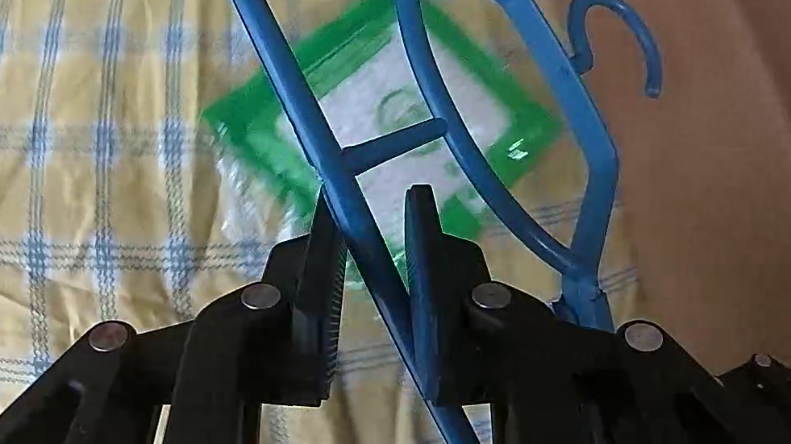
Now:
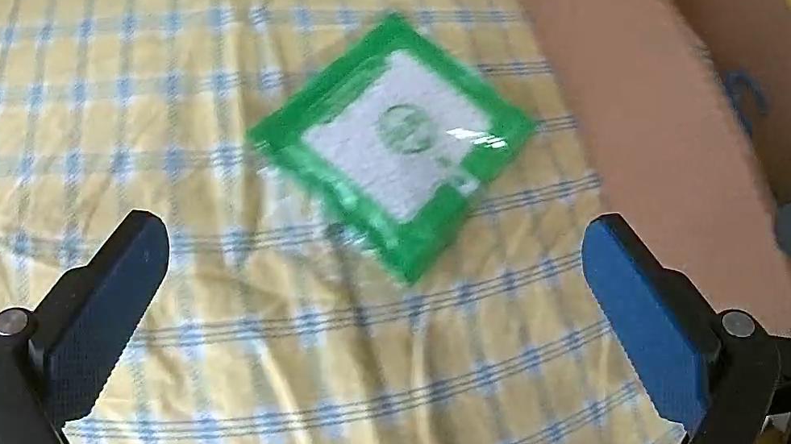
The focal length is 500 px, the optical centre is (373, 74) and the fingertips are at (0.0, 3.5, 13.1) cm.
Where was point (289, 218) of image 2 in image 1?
[251, 230]
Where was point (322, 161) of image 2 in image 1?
[301, 157]
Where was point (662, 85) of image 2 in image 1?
[725, 98]
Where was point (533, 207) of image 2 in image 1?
[550, 228]
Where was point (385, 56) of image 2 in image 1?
[388, 25]
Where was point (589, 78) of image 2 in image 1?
[628, 78]
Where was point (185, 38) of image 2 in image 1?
out of view
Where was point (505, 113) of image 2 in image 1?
[526, 110]
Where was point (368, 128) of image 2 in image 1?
[362, 118]
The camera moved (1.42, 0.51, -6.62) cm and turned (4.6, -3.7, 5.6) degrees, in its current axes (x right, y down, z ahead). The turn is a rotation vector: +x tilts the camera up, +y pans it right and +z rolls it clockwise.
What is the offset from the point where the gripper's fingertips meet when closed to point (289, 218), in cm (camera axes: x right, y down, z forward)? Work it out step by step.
Match in image 1: (251, 230)
Lens distortion: small
With the camera's turn undone = (251, 230) rotated by (-4.6, 3.7, -5.6) degrees = (300, 283)
Shift in y = 283 - 218 = 65 px
Pixels from centre = 283 - 74 = 209 px
Depth = (focal length * move down - pixels from centre * move ahead) / shift = (500 * 0.51 - 209 * (-6.62)) / 65 = (255 - (-1383.58)) / 65 = 1638.58 / 65 = 25.2 cm
Right of the camera ~ -4.4 cm
Down from the camera ~ 7.6 cm
Offset = (right, down, depth) - fingertips = (-4.4, 7.6, 25.2) - (0.0, 3.5, 13.1) = (-4.4, 4.1, 12.1) cm
If I closed now, would that point be between the fingertips? no
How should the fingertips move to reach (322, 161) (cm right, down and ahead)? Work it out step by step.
Match in image 1: (301, 157)
Lens distortion: small
With the camera's turn undone = (301, 157) rotated by (-4.6, 3.7, -5.6) degrees = (343, 203)
Shift in y = 203 - 161 = 42 px
Pixels from centre = 203 - 74 = 129 px
Depth = (focal length * move down - pixels from centre * move ahead) / shift = (500 * 0.51 - 129 * (-6.62)) / 42 = (255 - (-853.98)) / 42 = 1108.98 / 42 = 26.4 cm
Right of the camera = (x - centre x) * depth / focal length = (322 - 373) * 26.4 / 500 = -2.7 cm
Down from the camera = (y - centre y) * depth / focal length = (161 - 74) * 26.4 / 500 = 4.6 cm
Offset = (right, down, depth) - fingertips = (-2.7, 4.6, 26.4) - (0.0, 3.5, 13.1) = (-2.7, 1.1, 13.3) cm
If I closed now, would that point be between the fingertips? no
